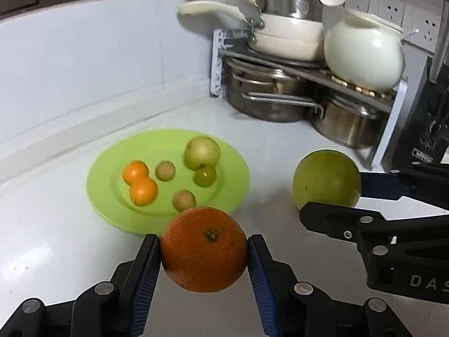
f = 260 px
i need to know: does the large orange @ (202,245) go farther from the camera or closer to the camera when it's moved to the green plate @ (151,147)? Farther
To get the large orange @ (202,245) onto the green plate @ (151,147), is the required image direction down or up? Up
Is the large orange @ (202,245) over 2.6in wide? No
